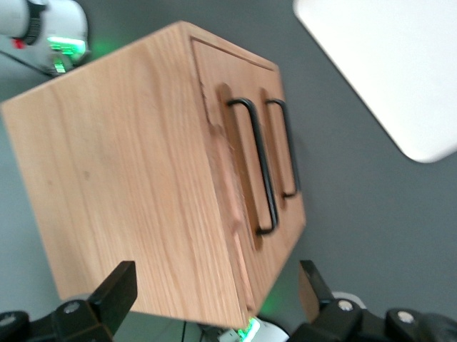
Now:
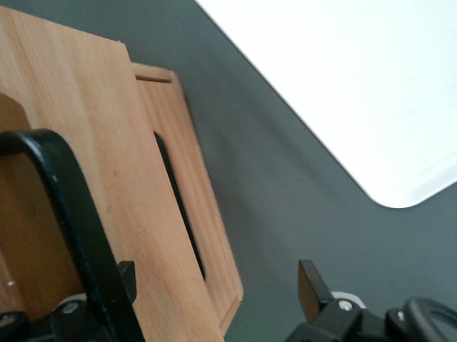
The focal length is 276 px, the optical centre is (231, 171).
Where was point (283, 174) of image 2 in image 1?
[346, 138]
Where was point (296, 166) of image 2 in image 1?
[355, 132]
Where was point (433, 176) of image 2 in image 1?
[448, 142]
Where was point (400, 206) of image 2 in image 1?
[424, 162]
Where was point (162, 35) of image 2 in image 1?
[270, 39]
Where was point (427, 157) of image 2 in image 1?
[445, 129]
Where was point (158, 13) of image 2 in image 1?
[269, 24]
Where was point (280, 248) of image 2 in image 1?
[336, 189]
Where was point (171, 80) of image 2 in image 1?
[273, 69]
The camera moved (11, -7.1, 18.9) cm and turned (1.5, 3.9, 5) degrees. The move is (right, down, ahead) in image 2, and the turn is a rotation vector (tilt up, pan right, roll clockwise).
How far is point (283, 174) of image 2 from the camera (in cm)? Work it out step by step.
In image 1: (346, 138)
Lens distortion: small
With the camera's turn undone = (346, 138) rotated by (-1.5, -3.9, -5) degrees = (321, 137)
Parallax in x = 321 - 283 = 38 px
Pixels from centre = 321 - 231 = 90 px
Depth = (focal length * move right - pixels from centre * move ahead) / parallax = (276 * 11 - 90 * 18.9) / 38 = (3036 - 1701) / 38 = 1335 / 38 = 35.1 cm
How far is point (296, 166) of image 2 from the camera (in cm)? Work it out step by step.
In image 1: (355, 132)
Lens distortion: small
With the camera's turn undone = (355, 132) rotated by (-1.5, -3.9, -5) degrees = (329, 131)
Parallax in y = 131 - 166 = -35 px
Pixels from centre = 131 - 171 = -40 px
Depth = (focal length * move down - pixels from centre * move ahead) / parallax = (276 * (-7.1) - (-40) * 18.9) / (-35) = (-1959.6 - (-756)) / (-35) = -1203.6 / (-35) = 34.4 cm
